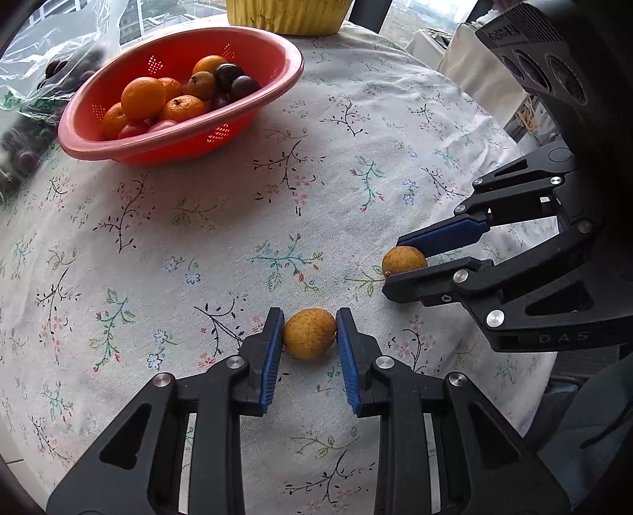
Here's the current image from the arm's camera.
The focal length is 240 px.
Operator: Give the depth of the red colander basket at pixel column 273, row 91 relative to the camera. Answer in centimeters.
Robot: Its depth is about 11.3 centimeters.
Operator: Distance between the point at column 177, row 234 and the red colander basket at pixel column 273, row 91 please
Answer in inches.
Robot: About 4.0 inches, straight-line.
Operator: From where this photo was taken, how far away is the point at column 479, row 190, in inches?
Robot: I'd say 4.9 inches.
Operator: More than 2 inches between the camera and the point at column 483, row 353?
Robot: Yes
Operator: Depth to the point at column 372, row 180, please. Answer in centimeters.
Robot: Depth: 17.5 centimeters.
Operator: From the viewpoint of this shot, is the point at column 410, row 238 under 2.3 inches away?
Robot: No
